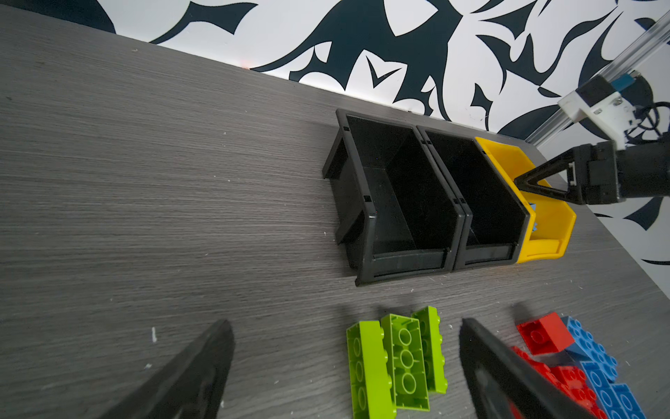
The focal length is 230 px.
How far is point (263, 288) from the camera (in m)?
0.212
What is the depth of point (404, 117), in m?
0.514
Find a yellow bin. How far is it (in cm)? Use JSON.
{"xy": [545, 242], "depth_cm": 34.5}
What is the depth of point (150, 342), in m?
0.165
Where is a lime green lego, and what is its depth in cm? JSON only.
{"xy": [429, 319], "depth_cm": 21.9}
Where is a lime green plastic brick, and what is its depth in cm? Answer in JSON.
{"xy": [371, 380], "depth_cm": 17.3}
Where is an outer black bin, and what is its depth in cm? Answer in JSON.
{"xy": [401, 213], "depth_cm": 33.1}
